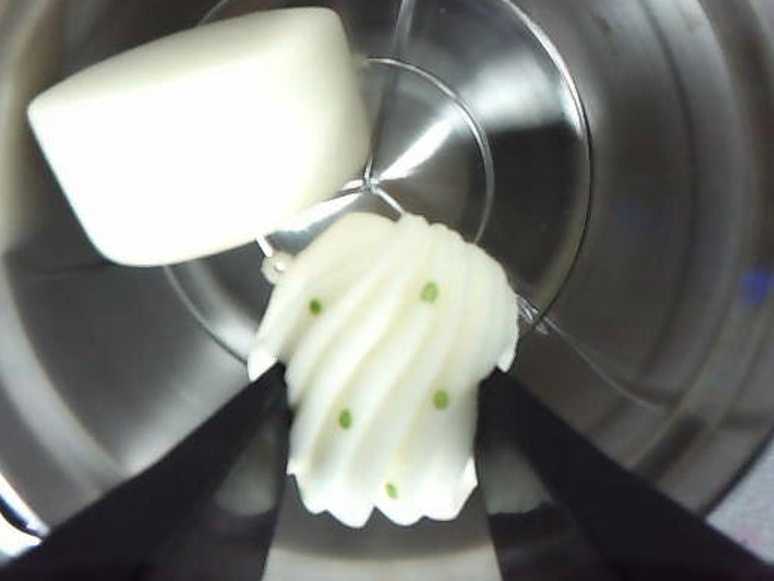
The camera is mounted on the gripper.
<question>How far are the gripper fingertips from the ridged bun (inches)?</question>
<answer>0.9 inches</answer>
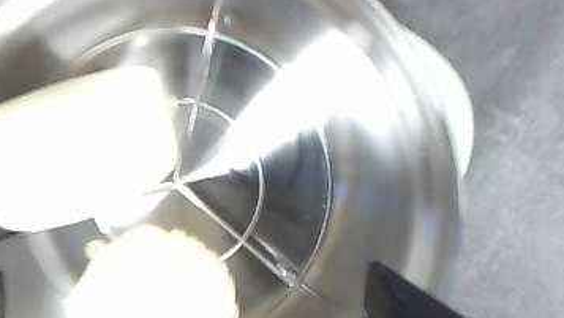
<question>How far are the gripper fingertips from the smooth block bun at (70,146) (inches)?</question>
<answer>3.3 inches</answer>
